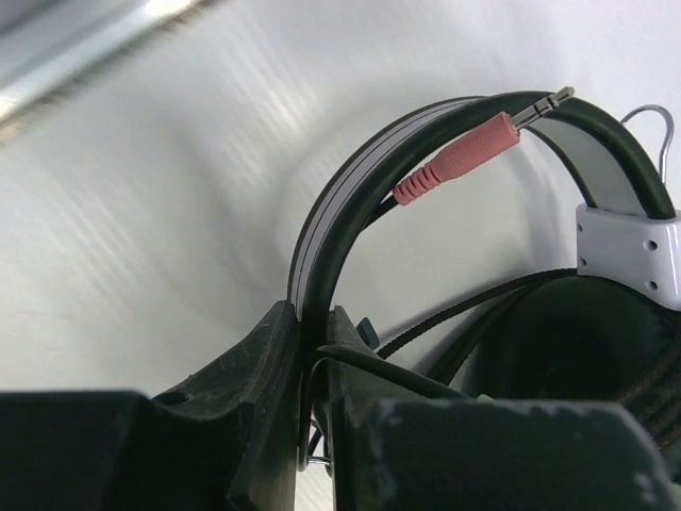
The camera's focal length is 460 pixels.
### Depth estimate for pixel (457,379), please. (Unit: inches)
9

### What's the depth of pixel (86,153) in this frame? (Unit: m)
0.16

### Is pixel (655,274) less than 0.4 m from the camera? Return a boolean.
true

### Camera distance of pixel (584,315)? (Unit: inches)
7

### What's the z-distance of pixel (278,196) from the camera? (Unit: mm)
185

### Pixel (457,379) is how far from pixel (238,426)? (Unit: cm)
18

